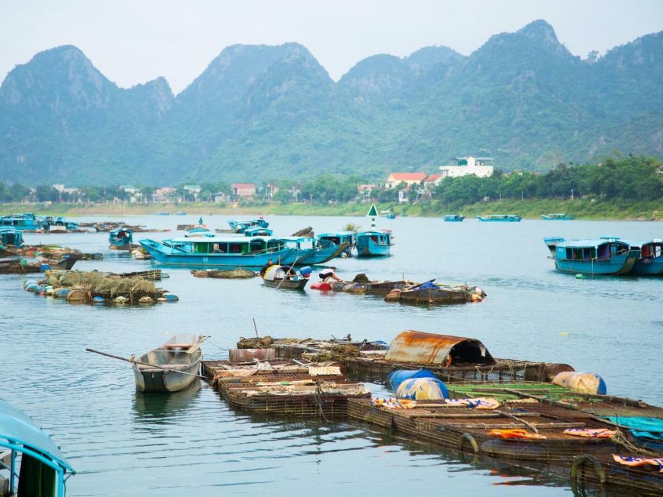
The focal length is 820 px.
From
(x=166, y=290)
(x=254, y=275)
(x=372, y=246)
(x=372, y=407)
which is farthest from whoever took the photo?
(x=372, y=246)

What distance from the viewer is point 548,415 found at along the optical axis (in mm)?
16334

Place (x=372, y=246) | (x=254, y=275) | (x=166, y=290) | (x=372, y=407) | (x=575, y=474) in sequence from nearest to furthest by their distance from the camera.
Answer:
(x=575, y=474) < (x=372, y=407) < (x=166, y=290) < (x=254, y=275) < (x=372, y=246)

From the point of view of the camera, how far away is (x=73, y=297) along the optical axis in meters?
39.2

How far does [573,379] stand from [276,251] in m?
38.4

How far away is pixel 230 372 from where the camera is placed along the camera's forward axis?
2104 centimetres

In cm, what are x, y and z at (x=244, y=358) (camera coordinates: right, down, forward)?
(-249, 314, 2343)

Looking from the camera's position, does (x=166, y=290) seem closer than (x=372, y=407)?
No

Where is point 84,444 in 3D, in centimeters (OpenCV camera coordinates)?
(-494, 391, 1629)

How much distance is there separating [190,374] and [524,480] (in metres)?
9.37

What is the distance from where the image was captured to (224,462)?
15295mm

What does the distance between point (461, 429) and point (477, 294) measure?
2669 cm

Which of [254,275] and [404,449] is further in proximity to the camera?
[254,275]

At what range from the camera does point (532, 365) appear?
21.2m

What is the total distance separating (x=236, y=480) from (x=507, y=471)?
15.5ft

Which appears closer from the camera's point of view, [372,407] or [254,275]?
[372,407]

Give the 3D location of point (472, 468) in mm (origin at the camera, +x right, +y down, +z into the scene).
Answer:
(2509, 3924, 14761)

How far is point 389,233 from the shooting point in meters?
73.5

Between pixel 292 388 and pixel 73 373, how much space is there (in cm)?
776

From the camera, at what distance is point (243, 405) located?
60.4 feet

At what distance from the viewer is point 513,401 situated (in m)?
17.8

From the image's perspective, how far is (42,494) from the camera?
10533 millimetres

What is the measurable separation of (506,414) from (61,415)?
9.78 m
